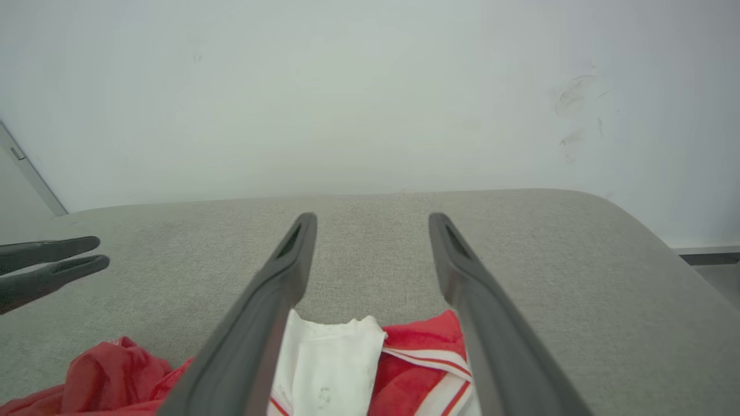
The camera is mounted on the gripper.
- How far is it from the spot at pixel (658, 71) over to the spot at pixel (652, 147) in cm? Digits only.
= 15.8
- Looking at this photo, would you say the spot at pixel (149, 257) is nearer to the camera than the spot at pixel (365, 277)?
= No
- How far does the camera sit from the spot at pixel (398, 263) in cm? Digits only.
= 32.5
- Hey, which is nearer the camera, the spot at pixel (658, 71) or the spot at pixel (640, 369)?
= spot at pixel (640, 369)
